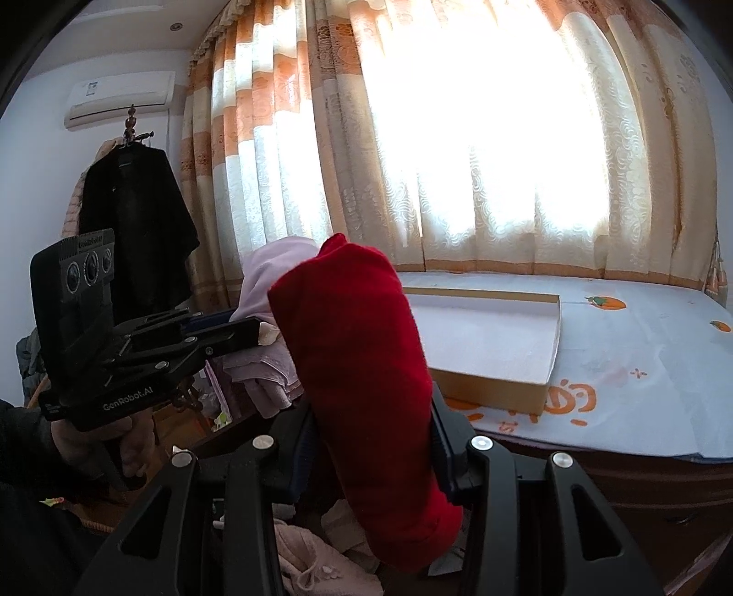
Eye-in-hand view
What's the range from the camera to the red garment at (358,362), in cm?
~8.5cm
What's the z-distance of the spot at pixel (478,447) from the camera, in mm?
~72mm
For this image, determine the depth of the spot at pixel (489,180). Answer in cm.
~57.5cm
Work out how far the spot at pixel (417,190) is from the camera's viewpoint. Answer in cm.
~69.0cm
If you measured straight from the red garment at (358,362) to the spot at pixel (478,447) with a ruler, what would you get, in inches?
~1.8in
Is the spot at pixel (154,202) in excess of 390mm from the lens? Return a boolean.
True
